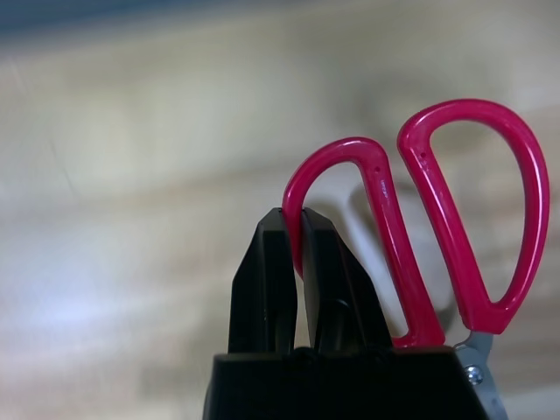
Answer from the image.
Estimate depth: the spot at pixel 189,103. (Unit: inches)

7.5 in.

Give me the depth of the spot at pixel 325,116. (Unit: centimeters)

18.6 cm.

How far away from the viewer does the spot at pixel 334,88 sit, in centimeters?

19.0 cm.

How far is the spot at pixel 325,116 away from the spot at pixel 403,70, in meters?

0.053 m.

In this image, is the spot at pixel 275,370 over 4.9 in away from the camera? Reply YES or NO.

NO.

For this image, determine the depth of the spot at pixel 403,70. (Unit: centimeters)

19.1 cm.

